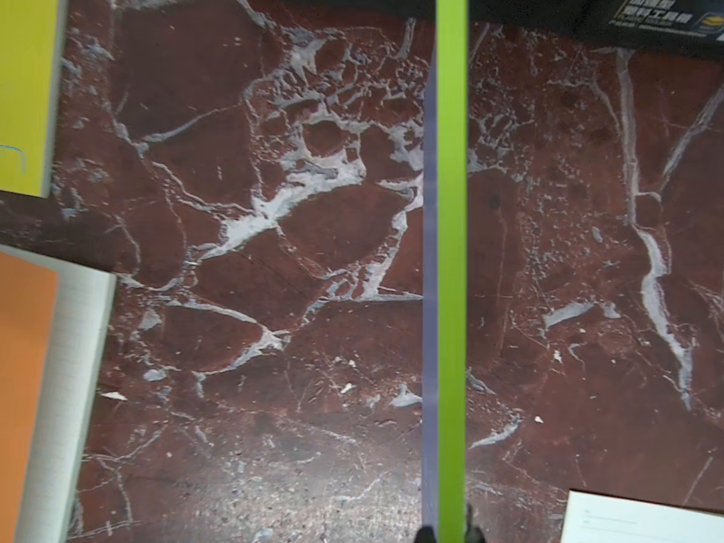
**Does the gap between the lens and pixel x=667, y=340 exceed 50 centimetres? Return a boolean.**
false

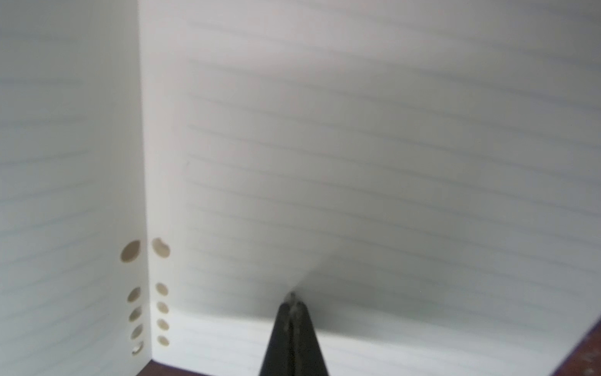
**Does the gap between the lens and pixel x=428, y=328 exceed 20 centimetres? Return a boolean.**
false

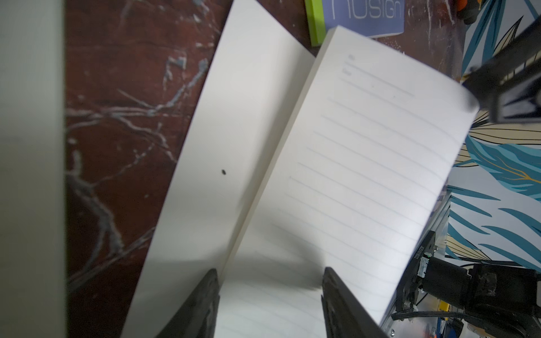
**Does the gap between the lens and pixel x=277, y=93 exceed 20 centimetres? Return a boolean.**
false

